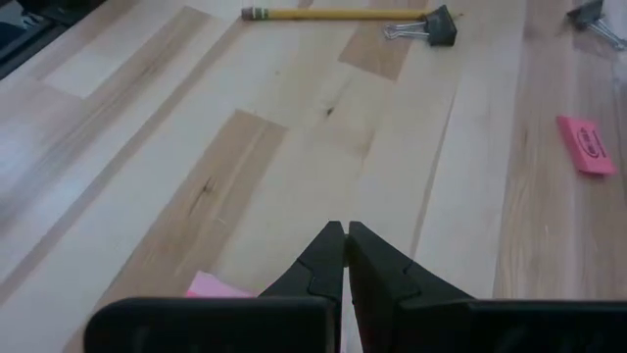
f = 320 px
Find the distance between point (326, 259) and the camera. about 7.6cm
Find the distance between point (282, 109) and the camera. about 21.2cm
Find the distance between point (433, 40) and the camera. about 25.5cm
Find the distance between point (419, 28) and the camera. about 26.6cm
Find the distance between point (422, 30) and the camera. about 26.5cm
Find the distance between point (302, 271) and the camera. about 6.9cm
